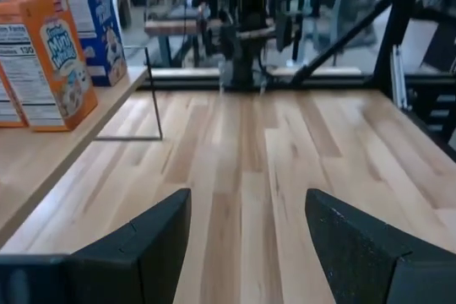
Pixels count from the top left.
1. Do you need to move left to be aligned with the blue box at (104, 75)?
Yes.
2. i need the depth for the blue box at (104, 75)
Give it in millimetres. Reply in plain English.
The depth is 378 mm.
